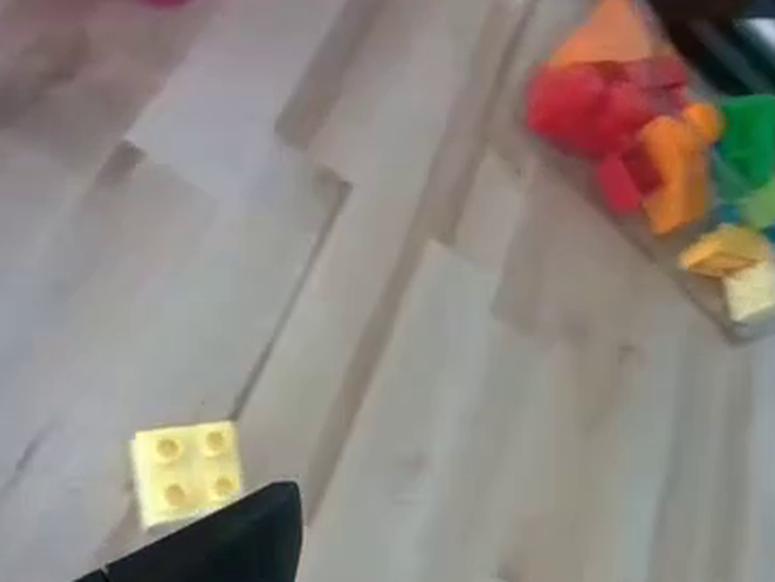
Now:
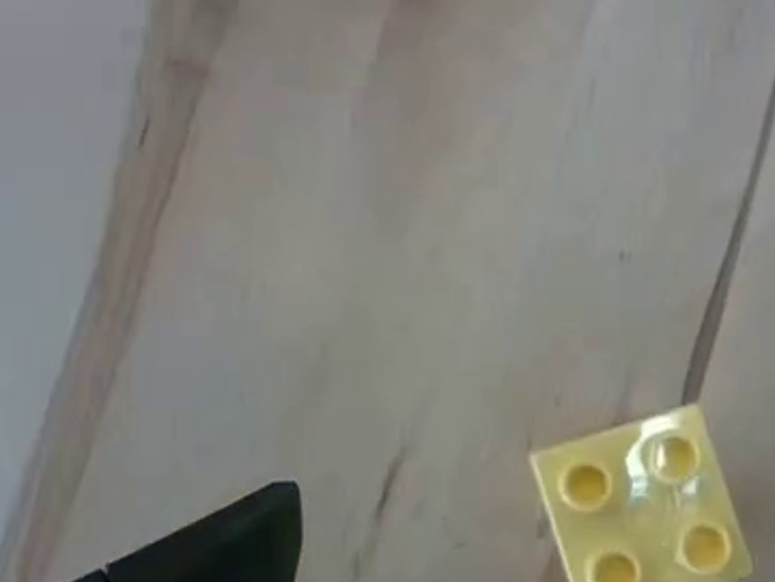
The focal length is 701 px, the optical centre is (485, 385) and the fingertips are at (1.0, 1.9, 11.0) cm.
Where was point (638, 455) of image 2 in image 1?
[198, 439]
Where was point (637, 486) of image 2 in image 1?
[194, 454]
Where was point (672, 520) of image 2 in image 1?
[209, 472]
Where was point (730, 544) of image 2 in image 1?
[235, 488]
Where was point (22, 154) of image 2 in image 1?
out of view
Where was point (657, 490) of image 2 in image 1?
[204, 457]
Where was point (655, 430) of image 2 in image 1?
[209, 429]
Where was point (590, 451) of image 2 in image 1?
[172, 434]
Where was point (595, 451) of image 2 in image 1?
[174, 434]
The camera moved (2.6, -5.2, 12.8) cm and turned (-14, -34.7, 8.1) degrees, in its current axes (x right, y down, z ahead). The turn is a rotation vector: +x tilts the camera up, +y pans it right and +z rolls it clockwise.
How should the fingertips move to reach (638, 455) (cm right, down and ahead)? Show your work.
In image 1: (198, 439)
Lens distortion: small
With the camera's turn undone = (198, 439) rotated by (14, 34.7, -8.1) degrees = (637, 272)
Shift in y = 272 - 455 = -183 px
Pixels from centre = 272 - 385 = -113 px
Depth = (focal length × move down - pixels from centre × move ahead) / shift = (701 × (-5.2) - (-113) × 12.8) / (-183) = (-3645.2 - (-1446.4)) / (-183) = -2198.8 / (-183) = 12.0 cm
Right of the camera = (x - centre x) × depth / focal length = (638 - 485) × 12.0 / 701 = 2.6 cm
Down from the camera = (y - centre y) × depth / focal length = (455 - 385) × 12.0 / 701 = 1.2 cm
Offset = (right, down, depth) - fingertips = (2.6, 1.2, 12.0) - (1.0, 1.9, 11.0) = (1.6, -0.7, 1.0) cm
Would the fingertips close on that exact spot? maybe
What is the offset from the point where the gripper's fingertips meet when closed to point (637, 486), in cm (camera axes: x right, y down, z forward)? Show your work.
In image 1: (194, 454)
Lens distortion: small
With the camera's turn undone = (194, 454) rotated by (14, 34.7, -8.1) degrees = (636, 286)
Shift in y = 286 - 486 = -200 px
Pixels from centre = 286 - 385 = -99 px
Depth = (focal length × move down - pixels from centre × move ahead) / shift = (701 × (-5.2) - (-99) × 12.8) / (-200) = (-3645.2 - (-1267.2)) / (-200) = -2378 / (-200) = 11.9 cm
Right of the camera = (x - centre x) × depth / focal length = (637 - 485) × 11.9 / 701 = 2.6 cm
Down from the camera = (y - centre y) × depth / focal length = (486 - 385) × 11.9 / 701 = 1.7 cm
Offset = (right, down, depth) - fingertips = (2.6, 1.7, 11.9) - (1.0, 1.9, 11.0) = (1.6, -0.2, 0.9) cm
Would the fingertips close on that exact spot? maybe
